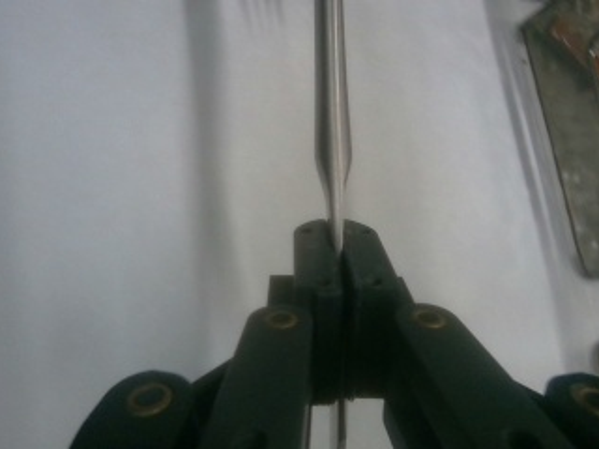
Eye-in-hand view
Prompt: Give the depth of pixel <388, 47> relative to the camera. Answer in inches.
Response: 7.5in

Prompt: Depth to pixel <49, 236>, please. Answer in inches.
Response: 4.8in

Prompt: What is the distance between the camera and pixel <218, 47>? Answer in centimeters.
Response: 15.6cm

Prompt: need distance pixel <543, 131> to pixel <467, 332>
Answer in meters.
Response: 0.202m

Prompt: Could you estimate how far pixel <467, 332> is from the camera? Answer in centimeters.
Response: 6.7cm

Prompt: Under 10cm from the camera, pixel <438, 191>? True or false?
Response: False

